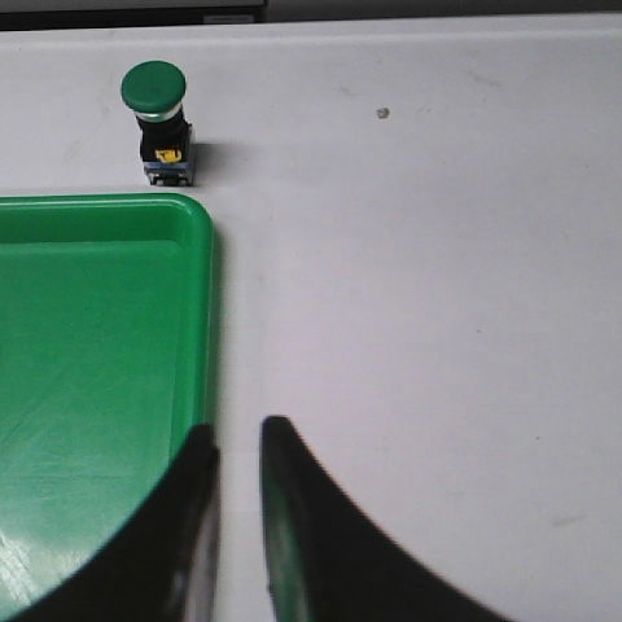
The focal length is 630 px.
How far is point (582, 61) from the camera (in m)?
0.459
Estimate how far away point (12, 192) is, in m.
0.437
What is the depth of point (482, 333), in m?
0.368
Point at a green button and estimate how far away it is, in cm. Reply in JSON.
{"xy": [153, 87], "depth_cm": 36.8}
